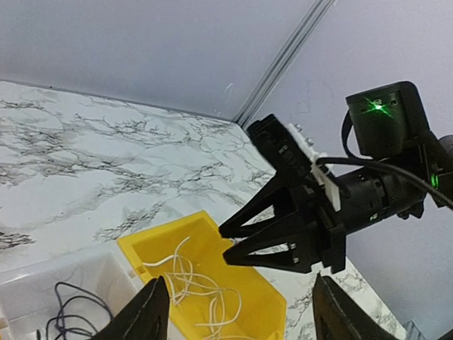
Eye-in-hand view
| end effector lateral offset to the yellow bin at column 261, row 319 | Right 2.5cm |
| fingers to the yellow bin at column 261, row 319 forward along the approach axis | 10.1cm |
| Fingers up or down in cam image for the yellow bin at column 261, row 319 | Down |
